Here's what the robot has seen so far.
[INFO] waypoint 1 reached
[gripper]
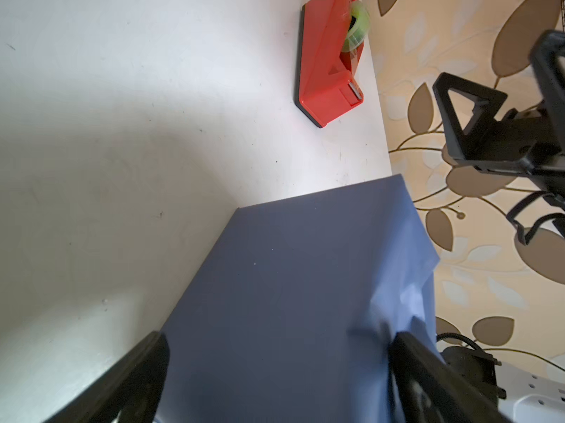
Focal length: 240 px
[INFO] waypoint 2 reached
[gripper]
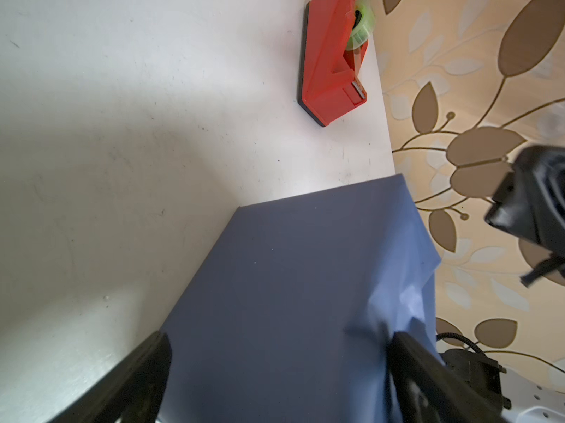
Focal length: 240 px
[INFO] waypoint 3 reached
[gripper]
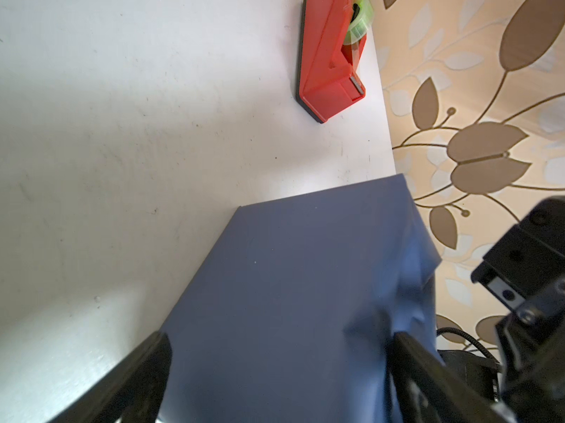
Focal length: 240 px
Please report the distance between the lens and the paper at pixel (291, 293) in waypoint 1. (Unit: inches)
Approximately 4 inches.
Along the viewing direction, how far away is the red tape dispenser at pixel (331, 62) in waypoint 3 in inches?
Approximately 10 inches.
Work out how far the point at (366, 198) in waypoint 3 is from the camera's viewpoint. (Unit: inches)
Approximately 5 inches.
